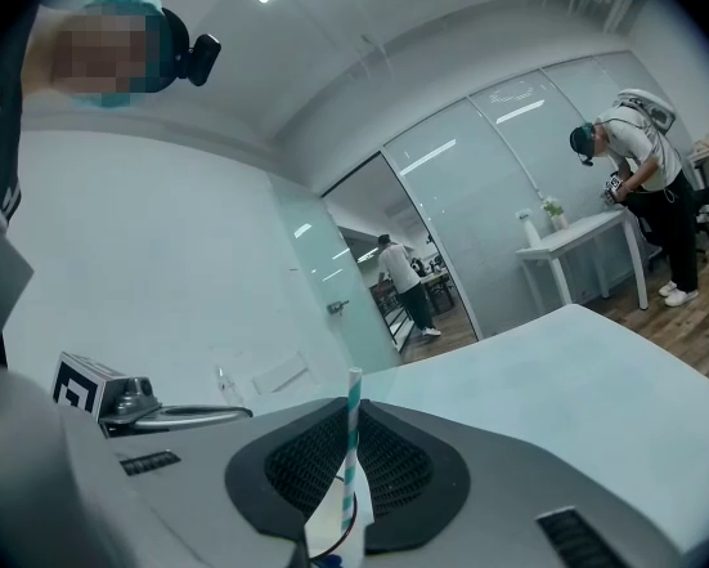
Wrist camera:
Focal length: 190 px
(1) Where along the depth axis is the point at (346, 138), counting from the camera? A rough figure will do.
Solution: Around 196 cm.
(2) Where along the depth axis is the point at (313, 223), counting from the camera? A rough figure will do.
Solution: Around 187 cm.
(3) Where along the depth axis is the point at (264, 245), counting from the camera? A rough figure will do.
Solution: Around 126 cm.
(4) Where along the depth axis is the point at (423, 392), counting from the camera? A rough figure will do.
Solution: Around 33 cm.
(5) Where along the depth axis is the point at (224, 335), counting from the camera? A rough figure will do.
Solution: Around 79 cm.
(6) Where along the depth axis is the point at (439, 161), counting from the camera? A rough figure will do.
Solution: Around 160 cm.
